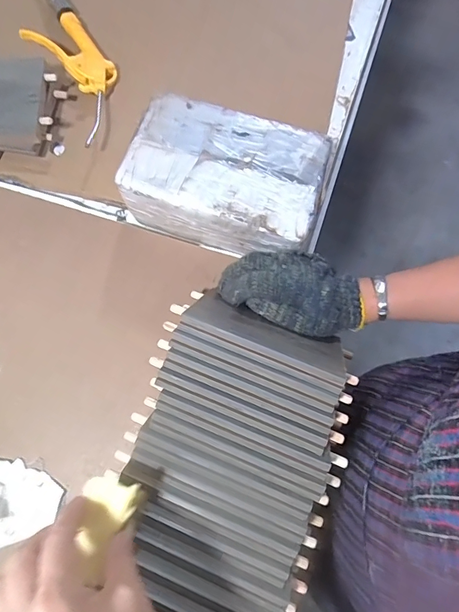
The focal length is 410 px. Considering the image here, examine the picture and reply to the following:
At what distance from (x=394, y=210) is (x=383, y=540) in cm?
144.1

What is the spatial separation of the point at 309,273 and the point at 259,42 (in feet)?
1.290

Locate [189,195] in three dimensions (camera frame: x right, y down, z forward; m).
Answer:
(-0.040, -0.110, 0.412)

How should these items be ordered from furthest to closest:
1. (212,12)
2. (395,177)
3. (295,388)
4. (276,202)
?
(395,177) > (212,12) > (276,202) > (295,388)

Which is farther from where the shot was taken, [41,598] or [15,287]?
[15,287]

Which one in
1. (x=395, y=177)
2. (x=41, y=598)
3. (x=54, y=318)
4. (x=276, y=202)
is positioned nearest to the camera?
(x=41, y=598)

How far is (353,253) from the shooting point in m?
1.520

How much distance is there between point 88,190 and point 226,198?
0.221 m

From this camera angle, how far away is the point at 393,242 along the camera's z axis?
5.027 ft

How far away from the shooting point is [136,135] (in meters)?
0.432

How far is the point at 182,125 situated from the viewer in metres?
0.433

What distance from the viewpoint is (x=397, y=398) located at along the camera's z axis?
429 millimetres

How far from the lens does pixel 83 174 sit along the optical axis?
1.759ft

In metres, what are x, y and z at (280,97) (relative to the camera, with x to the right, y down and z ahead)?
(0.081, -0.328, 0.649)

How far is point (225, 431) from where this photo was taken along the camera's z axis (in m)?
0.343

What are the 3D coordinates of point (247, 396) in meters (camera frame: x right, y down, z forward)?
(0.016, 0.078, 0.351)

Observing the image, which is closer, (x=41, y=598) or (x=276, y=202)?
(x=41, y=598)

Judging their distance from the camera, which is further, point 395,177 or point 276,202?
point 395,177

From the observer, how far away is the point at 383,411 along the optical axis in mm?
430

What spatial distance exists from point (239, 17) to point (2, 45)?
0.344 m

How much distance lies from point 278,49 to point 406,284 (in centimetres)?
39.3

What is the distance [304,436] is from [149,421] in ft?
0.430

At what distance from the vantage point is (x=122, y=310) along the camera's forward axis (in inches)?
18.25
